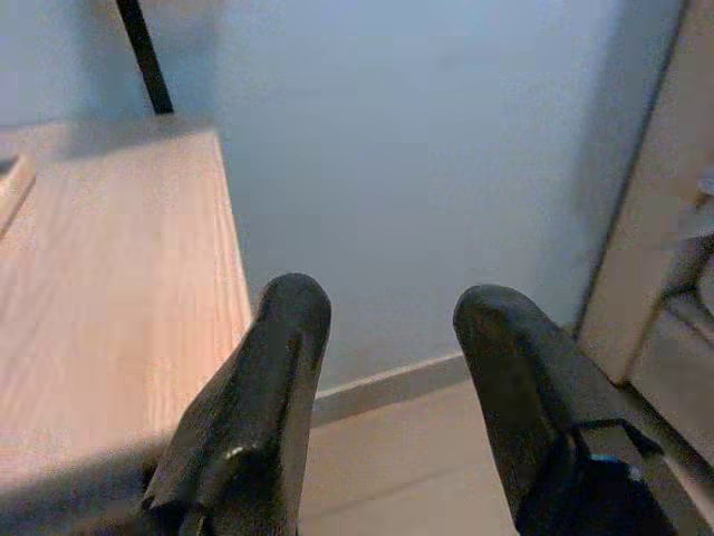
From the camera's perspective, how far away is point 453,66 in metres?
0.609

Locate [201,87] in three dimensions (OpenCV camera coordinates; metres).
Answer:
(-0.180, -0.205, 0.508)

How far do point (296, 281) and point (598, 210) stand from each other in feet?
2.963

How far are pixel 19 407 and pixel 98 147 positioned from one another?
0.308 meters

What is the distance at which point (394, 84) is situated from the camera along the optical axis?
0.597m

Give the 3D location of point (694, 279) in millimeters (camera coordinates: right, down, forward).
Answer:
(608, 18, 819)

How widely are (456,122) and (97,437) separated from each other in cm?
61.8

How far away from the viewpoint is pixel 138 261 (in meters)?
0.255

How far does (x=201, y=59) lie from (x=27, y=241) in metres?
0.299

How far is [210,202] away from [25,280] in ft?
0.375

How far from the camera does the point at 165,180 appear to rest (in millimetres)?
344

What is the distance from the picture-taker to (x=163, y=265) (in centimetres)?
25.0

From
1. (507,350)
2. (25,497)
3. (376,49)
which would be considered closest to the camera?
(507,350)

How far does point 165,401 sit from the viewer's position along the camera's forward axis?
0.566 ft

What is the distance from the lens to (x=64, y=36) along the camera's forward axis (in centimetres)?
43.9

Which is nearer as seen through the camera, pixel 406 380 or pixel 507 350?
pixel 507 350

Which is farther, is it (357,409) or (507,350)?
(357,409)

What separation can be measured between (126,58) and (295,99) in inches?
7.39

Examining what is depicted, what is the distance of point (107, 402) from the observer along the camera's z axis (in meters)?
0.173

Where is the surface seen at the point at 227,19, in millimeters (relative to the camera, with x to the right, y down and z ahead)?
(-143, -267, 479)

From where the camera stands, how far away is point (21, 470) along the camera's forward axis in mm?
152

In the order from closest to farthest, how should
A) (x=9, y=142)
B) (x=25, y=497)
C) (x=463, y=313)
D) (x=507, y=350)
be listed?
1. (x=507, y=350)
2. (x=463, y=313)
3. (x=25, y=497)
4. (x=9, y=142)

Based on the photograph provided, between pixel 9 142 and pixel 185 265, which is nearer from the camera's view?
pixel 185 265
